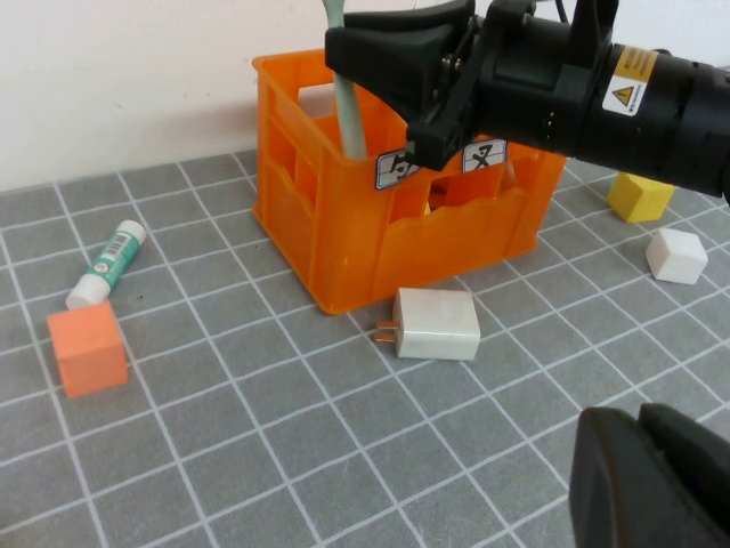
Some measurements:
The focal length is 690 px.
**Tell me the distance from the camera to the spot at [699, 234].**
~62.7 centimetres

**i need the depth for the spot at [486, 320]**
~51.3 centimetres

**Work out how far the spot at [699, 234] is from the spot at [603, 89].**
~36.5 centimetres

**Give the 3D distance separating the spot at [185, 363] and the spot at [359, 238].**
~14.1 centimetres

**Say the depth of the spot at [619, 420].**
~10.4 centimetres

